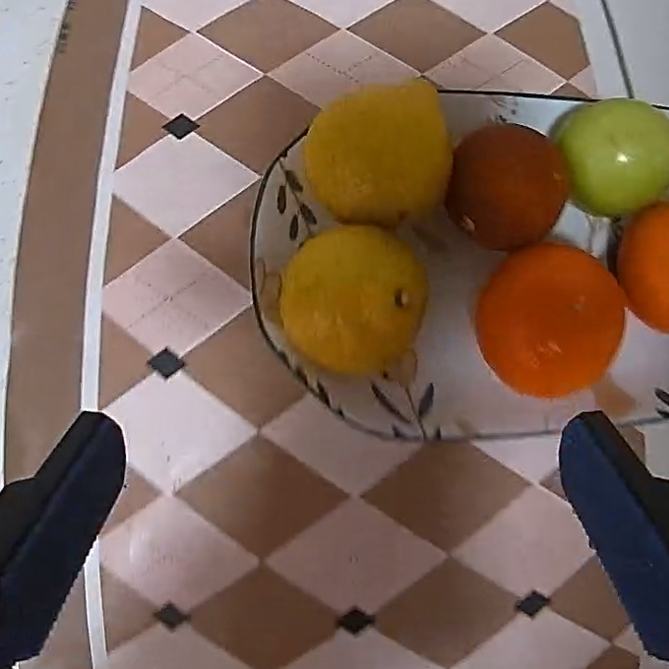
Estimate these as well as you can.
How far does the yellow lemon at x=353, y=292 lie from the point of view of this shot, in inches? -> The yellow lemon at x=353, y=292 sits about 8.5 inches away.
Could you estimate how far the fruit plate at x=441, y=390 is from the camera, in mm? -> Close to 258 millimeters.
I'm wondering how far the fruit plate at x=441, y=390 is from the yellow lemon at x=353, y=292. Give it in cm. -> I get 7.4 centimeters.
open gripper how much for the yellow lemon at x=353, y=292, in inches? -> 2.2 inches or so.
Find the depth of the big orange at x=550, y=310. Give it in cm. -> 22.3 centimeters or so.
